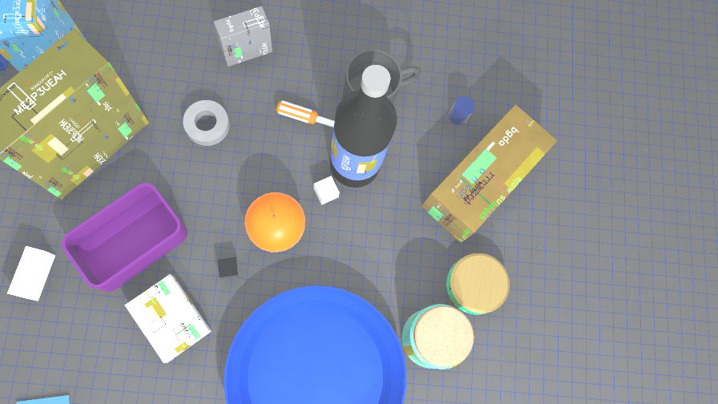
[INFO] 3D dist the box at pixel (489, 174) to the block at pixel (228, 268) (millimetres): 384
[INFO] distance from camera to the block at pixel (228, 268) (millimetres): 886
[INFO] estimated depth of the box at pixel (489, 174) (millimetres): 891
